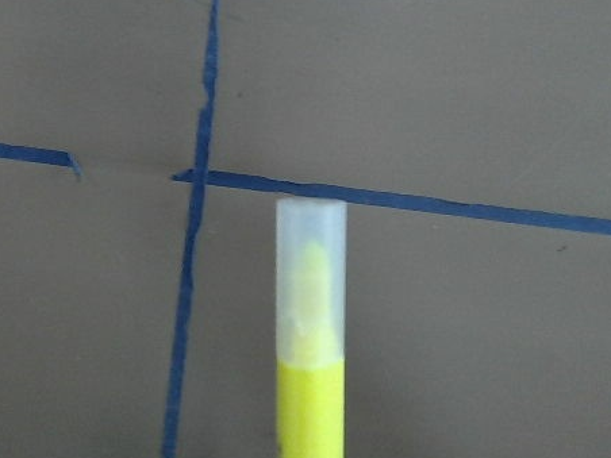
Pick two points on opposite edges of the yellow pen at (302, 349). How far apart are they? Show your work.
Real size ≈ 1.4 cm
Endpoints: (277, 349), (342, 349)
Size in the image = 342 − 277 = 65 px
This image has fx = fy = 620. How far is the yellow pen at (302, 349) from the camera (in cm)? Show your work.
Distance = focal length × real size ÷ size in the image = 620 × 1.4 ÷ 65 = 13.4 cm
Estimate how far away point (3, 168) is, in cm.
42.9
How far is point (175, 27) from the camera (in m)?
0.415
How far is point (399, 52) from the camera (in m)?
0.406
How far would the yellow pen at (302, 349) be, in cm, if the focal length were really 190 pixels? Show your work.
Distance = focal length × real size ÷ size in the image = 190 × 1.4 ÷ 65 = 4.1 cm
